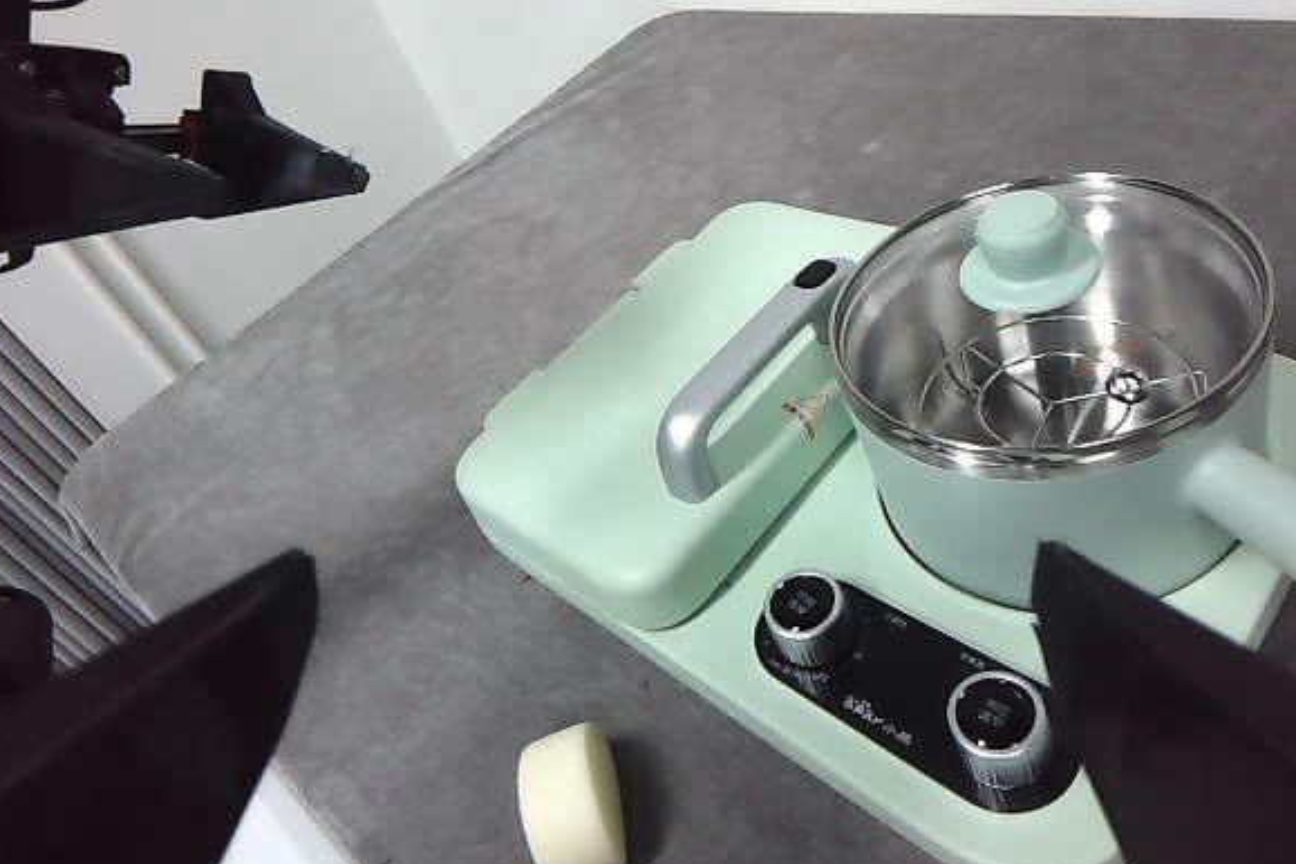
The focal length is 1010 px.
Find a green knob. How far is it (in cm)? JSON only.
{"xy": [1030, 263], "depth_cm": 35.6}
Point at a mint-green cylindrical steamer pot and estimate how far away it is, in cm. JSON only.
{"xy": [1050, 350], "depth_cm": 38.1}
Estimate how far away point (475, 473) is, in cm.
51.6
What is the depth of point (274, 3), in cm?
147.4
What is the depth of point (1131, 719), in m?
0.099
